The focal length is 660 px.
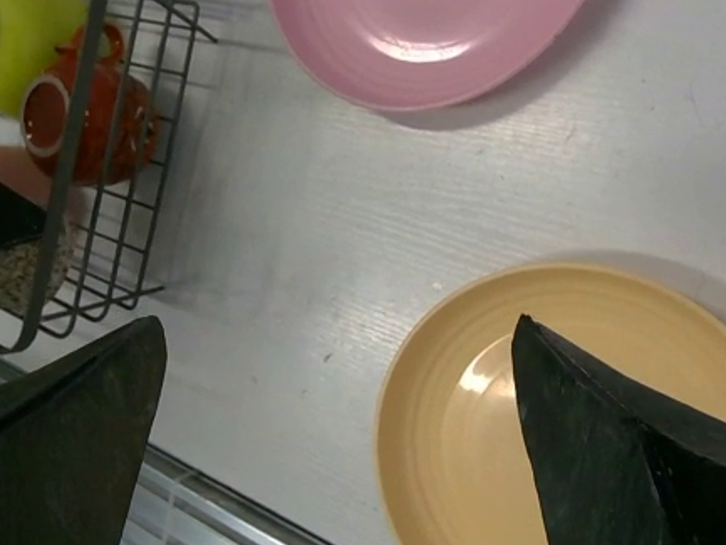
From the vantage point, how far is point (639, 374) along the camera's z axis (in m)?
0.318

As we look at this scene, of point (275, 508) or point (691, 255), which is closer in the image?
point (691, 255)

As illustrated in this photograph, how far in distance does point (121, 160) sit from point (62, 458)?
13.62 inches

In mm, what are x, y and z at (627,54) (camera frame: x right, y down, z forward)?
(129, -106, 318)

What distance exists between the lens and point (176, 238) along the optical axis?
0.460m

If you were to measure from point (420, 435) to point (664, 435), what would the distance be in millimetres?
293

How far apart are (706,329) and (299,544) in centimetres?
27.4

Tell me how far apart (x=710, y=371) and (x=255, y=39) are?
324 mm

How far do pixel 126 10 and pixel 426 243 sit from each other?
29.2 centimetres

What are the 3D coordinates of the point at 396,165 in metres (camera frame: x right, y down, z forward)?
(0.019, -0.062, 0.378)

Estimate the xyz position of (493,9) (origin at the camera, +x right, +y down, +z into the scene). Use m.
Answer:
(0.069, -0.139, 0.343)

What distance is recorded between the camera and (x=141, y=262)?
476mm

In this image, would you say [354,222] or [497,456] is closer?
[497,456]

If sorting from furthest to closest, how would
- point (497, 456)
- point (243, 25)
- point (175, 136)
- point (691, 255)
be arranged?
point (175, 136)
point (243, 25)
point (497, 456)
point (691, 255)

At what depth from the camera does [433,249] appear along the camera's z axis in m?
0.370

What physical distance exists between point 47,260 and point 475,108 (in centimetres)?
24.6

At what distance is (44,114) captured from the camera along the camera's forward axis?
399mm

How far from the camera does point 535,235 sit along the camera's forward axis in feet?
1.124

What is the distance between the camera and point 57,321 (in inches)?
20.57

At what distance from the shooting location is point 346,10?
38.3 centimetres

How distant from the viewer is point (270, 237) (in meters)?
0.423

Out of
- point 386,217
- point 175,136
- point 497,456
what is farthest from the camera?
point 175,136
